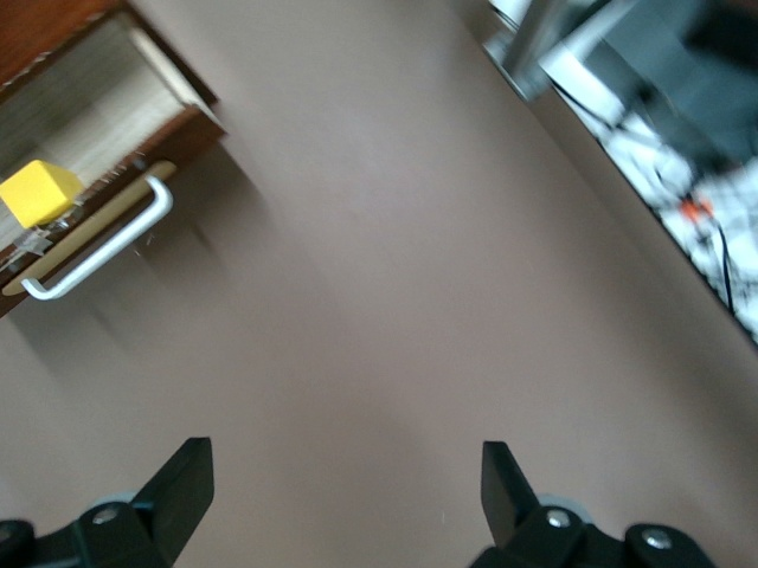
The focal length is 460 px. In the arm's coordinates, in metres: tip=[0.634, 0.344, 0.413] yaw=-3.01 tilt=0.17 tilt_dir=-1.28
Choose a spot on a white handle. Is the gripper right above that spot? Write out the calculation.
White handle: pixel (161, 204)
Going straight down, the gripper lands at: (380, 348)
Gap right in the picture ≈ -0.206 m
Gap up in the picture ≈ 0.156 m
Picture right, in the arm's axes = (cos(yaw), sin(yaw)) = (cos(-3.01), sin(-3.01)) = (-0.991, -0.131)
Picture up, in the arm's axes = (-sin(yaw), cos(yaw)) = (0.131, -0.991)
Move = gap right × picture right + gap up × picture up = -0.206 × (-0.991, -0.131) + 0.156 × (0.131, -0.991) = (0.225, -0.128) m
Goal = tip + move = (0.634, 0.344) + (0.225, -0.128) = (0.859, 0.216) m
Distance to move = √(0.225² + (-0.128)²) = 0.259 m
Lined up (within 0.02 m)? 0.259 ≥ 0.02, so no
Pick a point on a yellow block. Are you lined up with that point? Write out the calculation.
Yellow block: pixel (38, 194)
Going straight down, the gripper lands at: (380, 348)
Gap right in the picture ≈ -0.309 m
Gap up in the picture ≈ 0.162 m
Picture right, in the arm's axes = (cos(yaw), sin(yaw)) = (cos(-3.01), sin(-3.01)) = (-0.991, -0.131)
Picture up, in the arm's axes = (-sin(yaw), cos(yaw)) = (0.131, -0.991)
Move = gap right × picture right + gap up × picture up = -0.309 × (-0.991, -0.131) + 0.162 × (0.131, -0.991) = (0.327, -0.120) m
Goal = tip + move = (0.634, 0.344) + (0.327, -0.120) = (0.961, 0.224) m
Distance to move = √(0.327² + (-0.120)²) = 0.348 m
Lined up (within 0.02 m)? 0.348 ≥ 0.02, so no
